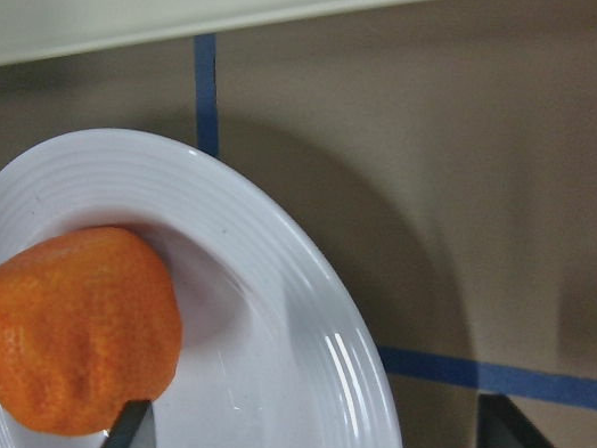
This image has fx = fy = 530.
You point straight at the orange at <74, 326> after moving three inches to the left and one inch up.
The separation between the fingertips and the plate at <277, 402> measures two inches.
